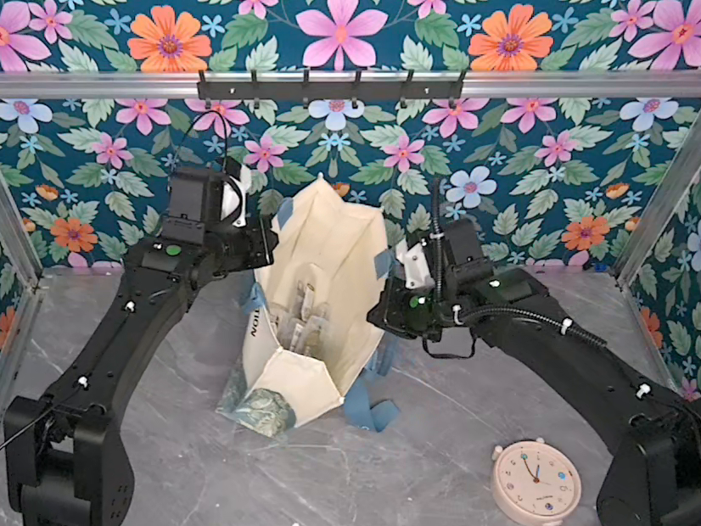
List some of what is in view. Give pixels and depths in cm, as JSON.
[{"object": "black hook rail", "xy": [255, 88], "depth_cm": 94.4}, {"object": "pink round alarm clock", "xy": [536, 482], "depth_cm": 92.4}]
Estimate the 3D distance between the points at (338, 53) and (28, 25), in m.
0.45
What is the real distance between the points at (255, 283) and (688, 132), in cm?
77.1
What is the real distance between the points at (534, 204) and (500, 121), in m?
0.20
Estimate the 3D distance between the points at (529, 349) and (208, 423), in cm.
56.7
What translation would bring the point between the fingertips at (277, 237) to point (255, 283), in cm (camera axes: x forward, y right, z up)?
-5.9, -2.8, -7.0
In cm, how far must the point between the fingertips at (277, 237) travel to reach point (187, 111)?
28.2
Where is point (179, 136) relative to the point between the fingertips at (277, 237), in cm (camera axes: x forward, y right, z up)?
14.5, -16.8, 19.2
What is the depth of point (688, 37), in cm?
90.7
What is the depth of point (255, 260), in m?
0.81
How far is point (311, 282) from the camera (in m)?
1.12
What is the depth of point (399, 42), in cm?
91.6
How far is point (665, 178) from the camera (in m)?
1.09
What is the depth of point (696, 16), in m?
0.88
